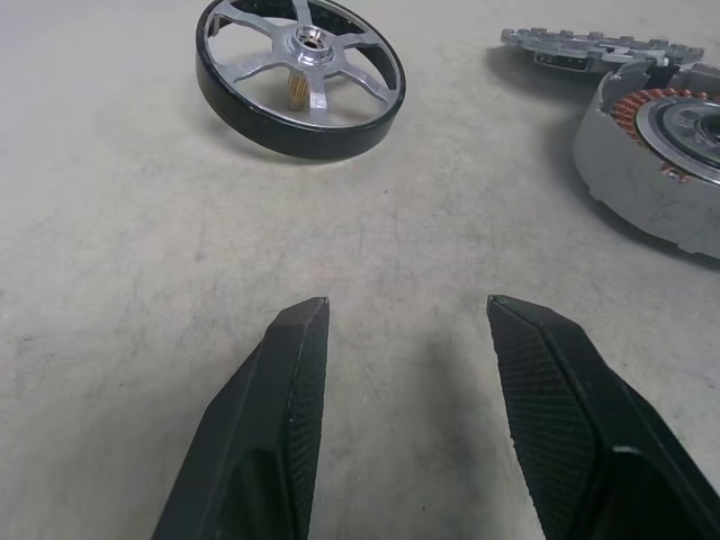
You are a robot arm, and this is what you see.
the spot at pixel <592, 326> distance to camera (centimetres)	12.6
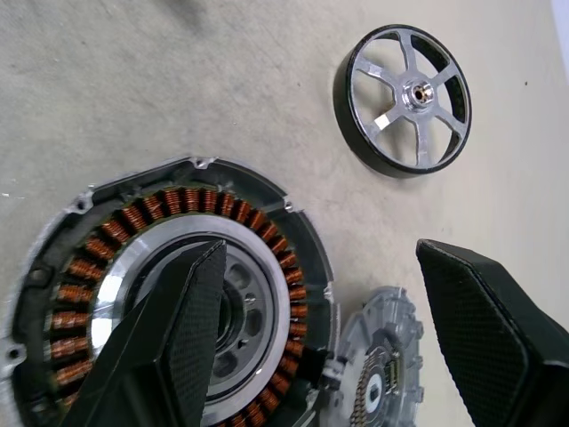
the notched grey lid @ <377, 364> distance to camera (centimetres)	15.1
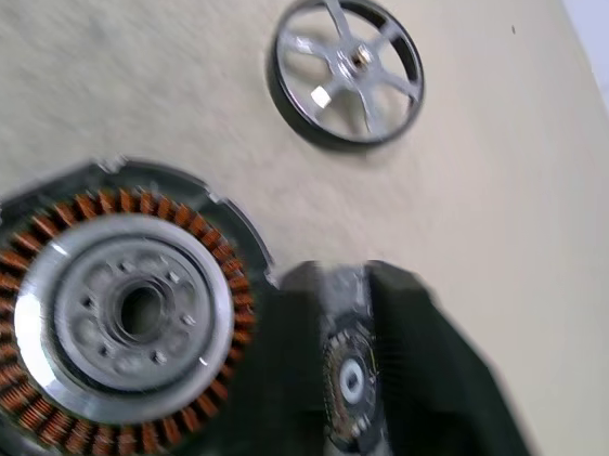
the spot at pixel <202, 52> distance to camera (centimetres)	18.7
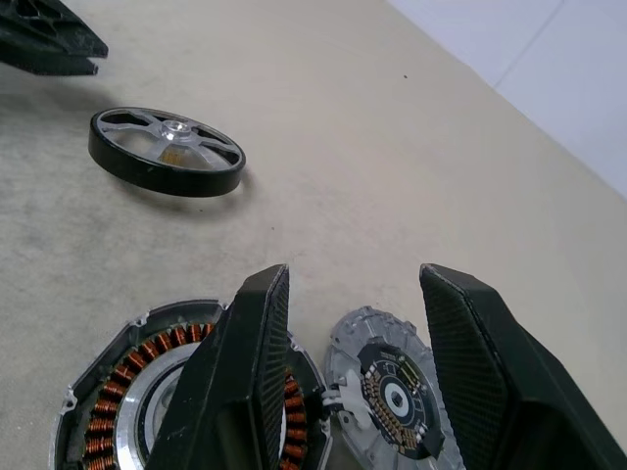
the lid @ <387, 398> distance to camera (centimetres)	17.3
